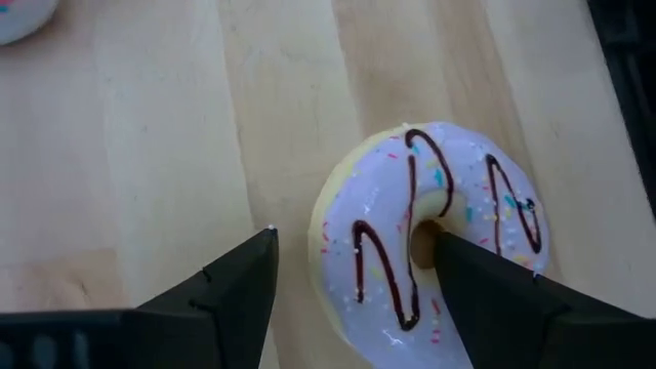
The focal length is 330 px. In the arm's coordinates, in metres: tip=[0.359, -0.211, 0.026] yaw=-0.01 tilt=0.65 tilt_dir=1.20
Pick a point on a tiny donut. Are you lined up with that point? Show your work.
Tiny donut: at (428, 173)
Where the gripper would land if lowered straight down: (361, 245)
Error right in the picture ~ 0.013 m
Error up in the picture ~ 0.019 m
Picture right, in the arm's axes = (cos(yaw), sin(yaw)) = (cos(-0.01), sin(-0.01)) = (1.000, -0.010)
Picture up, in the arm's axes = (-sin(yaw), cos(yaw)) = (0.010, 1.000)
Move = error right * picture right + error up * picture up = 0.013 * (1.000, -0.010) + 0.019 * (0.010, 1.000) = (0.013, 0.019) m
New position = tip + move = (0.359, -0.211) + (0.013, 0.019) = (0.372, -0.192) m
Distance to move = sqrt(0.013**2 + 0.019**2) = 0.023 m
Lined up (within 0.02 m)? 0.023 >= 0.02, so no
